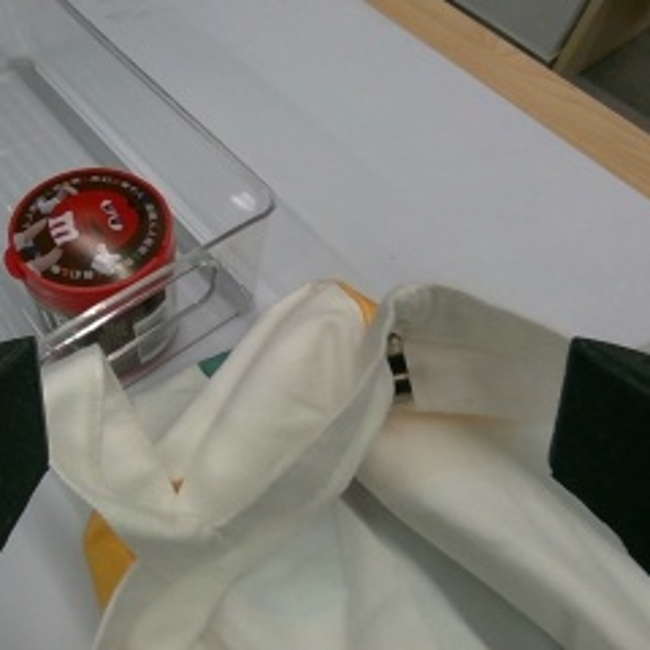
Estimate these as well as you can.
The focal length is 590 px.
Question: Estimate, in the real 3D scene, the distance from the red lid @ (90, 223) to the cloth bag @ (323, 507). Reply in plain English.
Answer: The estimated distance from the cloth bag @ (323, 507) to the red lid @ (90, 223) is 140 mm.

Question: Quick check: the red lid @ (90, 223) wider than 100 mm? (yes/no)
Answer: no

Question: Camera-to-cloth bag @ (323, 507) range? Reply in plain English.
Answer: In camera coordinates, the cloth bag @ (323, 507) has a depth of 216 mm.

